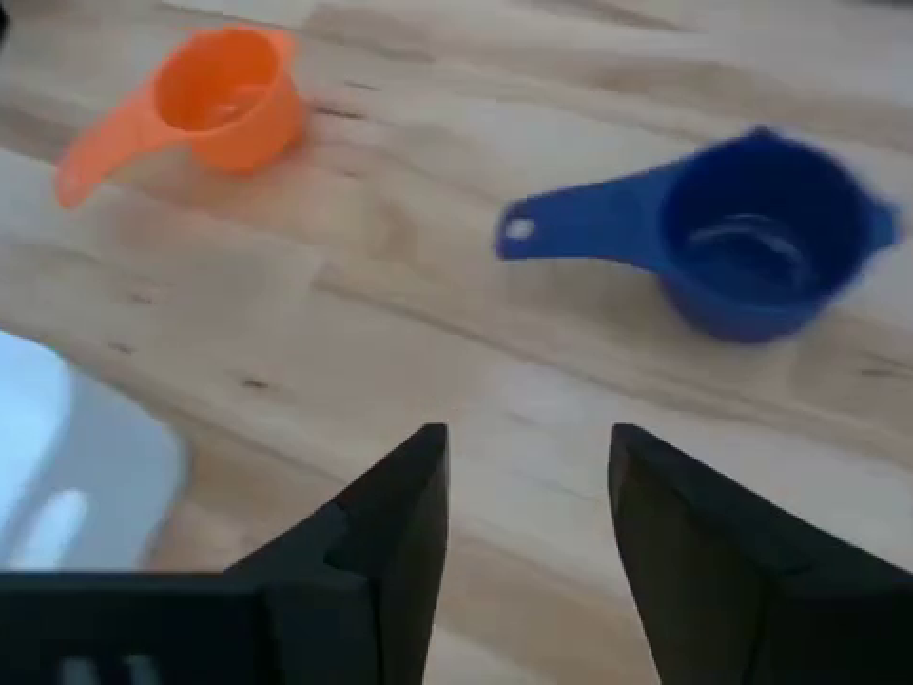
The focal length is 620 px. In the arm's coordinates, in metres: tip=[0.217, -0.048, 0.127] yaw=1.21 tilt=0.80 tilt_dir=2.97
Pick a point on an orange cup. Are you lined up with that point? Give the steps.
Orange cup: at (219, 103)
Where the gripper would land if it went straight down: (572, 541)
Offset right in the picture ≈ -0.173 m
Offset up in the picture ≈ 0.226 m
Picture right, in the arm's axes = (cos(yaw), sin(yaw)) = (cos(1.21), sin(1.21)) = (0.353, 0.936)
Picture up, in the arm's axes = (-sin(yaw), cos(yaw)) = (-0.936, 0.353)
Move = offset right · picture right + offset up · picture up = -0.173 · (0.353, 0.936) + 0.226 · (-0.936, 0.353) = (-0.273, -0.082) m
New position = tip + move = (0.217, -0.048) + (-0.273, -0.082) = (-0.056, -0.130) m
Distance to move = √((-0.273)² + (-0.082)²) = 0.285 m
Lined up (within 0.02 m)? 0.285 ≥ 0.02, so no
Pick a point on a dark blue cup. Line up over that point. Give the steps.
Dark blue cup: at (752, 221)
Where the gripper would land if it went straight down: (572, 541)
Offset right in the picture ≈ 0.081 m
Offset up in the picture ≈ 0.120 m
Picture right, in the arm's axes = (cos(yaw), sin(yaw)) = (cos(1.21), sin(1.21)) = (0.353, 0.936)
Picture up, in the arm's axes = (-sin(yaw), cos(yaw)) = (-0.936, 0.353)
Move = offset right · picture right + offset up · picture up = 0.081 · (0.353, 0.936) + 0.120 · (-0.936, 0.353) = (-0.084, 0.118) m
New position = tip + move = (0.217, -0.048) + (-0.084, 0.118) = (0.133, 0.070) m
Distance to move = √((-0.084)² + 0.118²) = 0.145 m
Lined up already (within 0.02 m)? 0.145 ≥ 0.02, so no
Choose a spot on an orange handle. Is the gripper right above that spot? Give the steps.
Orange handle: at (130, 134)
Where the gripper would land if it went straight down: (572, 541)
Offset right in the picture ≈ -0.198 m
Offset up in the picture ≈ 0.187 m
Picture right, in the arm's axes = (cos(yaw), sin(yaw)) = (cos(1.21), sin(1.21)) = (0.353, 0.936)
Picture up, in the arm's axes = (-sin(yaw), cos(yaw)) = (-0.936, 0.353)
Move = offset right · picture right + offset up · picture up = -0.198 · (0.353, 0.936) + 0.187 · (-0.936, 0.353) = (-0.245, -0.119) m
New position = tip + move = (0.217, -0.048) + (-0.245, -0.119) = (-0.028, -0.167) m
Distance to move = √((-0.245)² + (-0.119)²) = 0.272 m
Lined up (within 0.02 m)? 0.272 ≥ 0.02, so no
